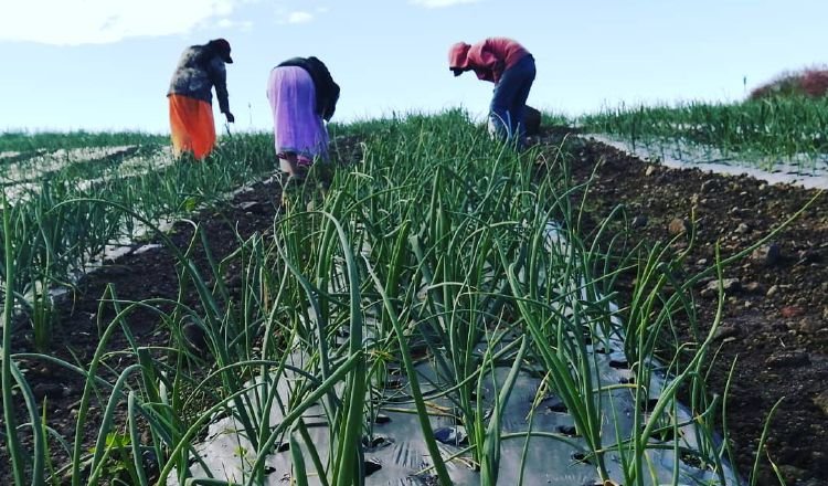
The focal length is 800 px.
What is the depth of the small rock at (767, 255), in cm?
276.2
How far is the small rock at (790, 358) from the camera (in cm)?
189.8
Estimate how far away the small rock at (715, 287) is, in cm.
254.9
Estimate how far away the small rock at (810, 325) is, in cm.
213.4
